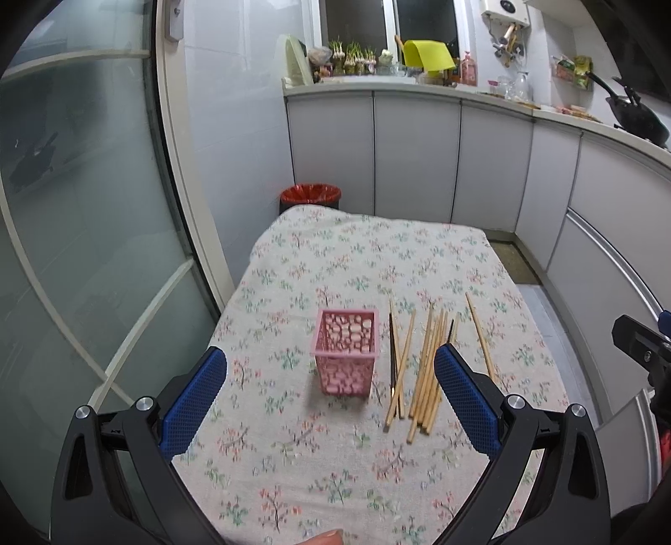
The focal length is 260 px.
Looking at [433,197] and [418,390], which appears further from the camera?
[433,197]

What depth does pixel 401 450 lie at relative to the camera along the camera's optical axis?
259mm

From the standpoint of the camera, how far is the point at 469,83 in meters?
1.142

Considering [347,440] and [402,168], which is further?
[402,168]

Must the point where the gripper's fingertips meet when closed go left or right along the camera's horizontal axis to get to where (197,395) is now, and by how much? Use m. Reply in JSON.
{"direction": "left", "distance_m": 0.048}

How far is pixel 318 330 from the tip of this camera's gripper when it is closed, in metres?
0.179

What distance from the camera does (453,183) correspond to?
3.578 ft

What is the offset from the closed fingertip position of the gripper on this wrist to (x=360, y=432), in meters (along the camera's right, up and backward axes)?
(0.038, -0.164, -0.155)

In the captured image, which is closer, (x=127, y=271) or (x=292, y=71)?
(x=127, y=271)

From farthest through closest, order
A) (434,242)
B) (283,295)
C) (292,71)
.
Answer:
(292,71) > (434,242) > (283,295)

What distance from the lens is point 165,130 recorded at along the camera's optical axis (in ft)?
0.909

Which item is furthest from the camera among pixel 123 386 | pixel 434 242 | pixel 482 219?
pixel 482 219

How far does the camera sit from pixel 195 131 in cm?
49.4

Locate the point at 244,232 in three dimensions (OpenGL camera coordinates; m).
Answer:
(-0.284, 0.146, -0.811)

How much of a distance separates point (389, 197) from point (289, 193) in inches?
19.02

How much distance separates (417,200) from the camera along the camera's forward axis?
1185mm

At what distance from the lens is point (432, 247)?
620 millimetres

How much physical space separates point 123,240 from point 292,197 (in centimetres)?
92.0

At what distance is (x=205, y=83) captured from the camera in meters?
0.472

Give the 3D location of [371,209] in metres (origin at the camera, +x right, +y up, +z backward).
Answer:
(0.207, 0.341, -1.260)

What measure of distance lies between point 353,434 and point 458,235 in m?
0.594

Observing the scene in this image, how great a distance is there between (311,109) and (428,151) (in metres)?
0.571

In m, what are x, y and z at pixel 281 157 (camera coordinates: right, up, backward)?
(-0.217, 0.526, -1.037)

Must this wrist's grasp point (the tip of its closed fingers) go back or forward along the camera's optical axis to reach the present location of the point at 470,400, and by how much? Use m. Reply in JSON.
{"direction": "back", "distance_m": 0.057}

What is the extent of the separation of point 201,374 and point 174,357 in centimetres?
35.7

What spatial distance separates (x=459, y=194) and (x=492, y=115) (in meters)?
0.451

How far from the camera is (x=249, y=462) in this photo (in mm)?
250
